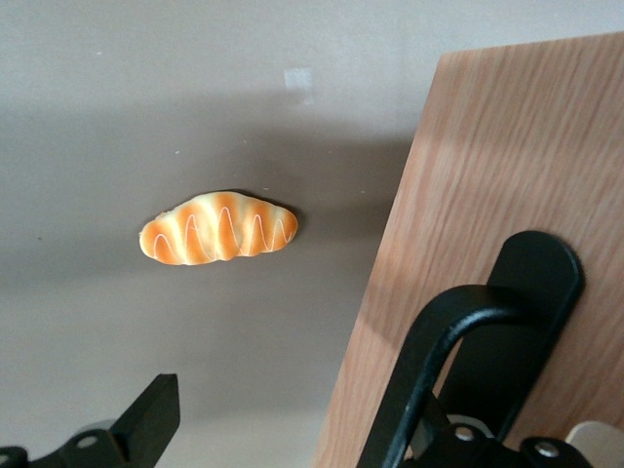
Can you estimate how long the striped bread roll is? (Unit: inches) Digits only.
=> 5.3
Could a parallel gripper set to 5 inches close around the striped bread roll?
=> yes
